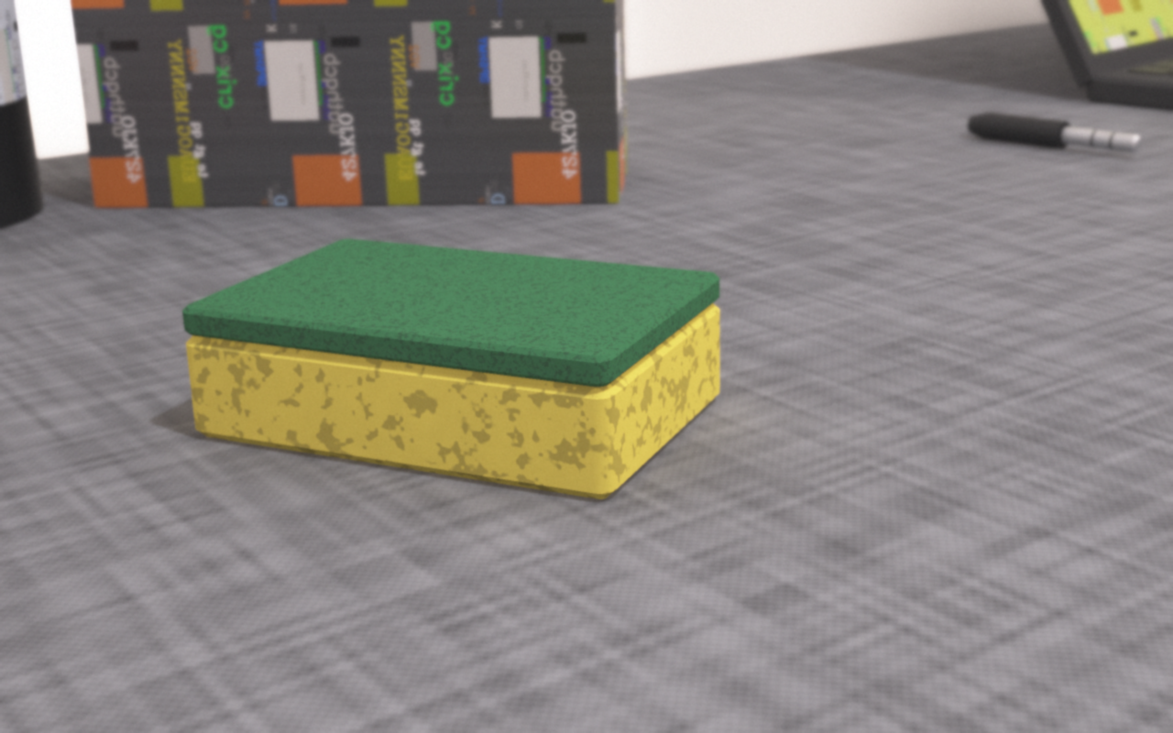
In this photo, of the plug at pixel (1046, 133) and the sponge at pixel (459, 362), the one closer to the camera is the sponge.
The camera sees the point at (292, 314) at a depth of 31 centimeters.
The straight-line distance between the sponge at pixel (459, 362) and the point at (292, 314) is 4 centimeters.
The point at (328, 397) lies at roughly 31 centimeters from the camera.
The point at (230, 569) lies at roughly 27 centimeters from the camera.
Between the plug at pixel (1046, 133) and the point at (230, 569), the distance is 42 centimeters.
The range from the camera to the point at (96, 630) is 25 centimeters.
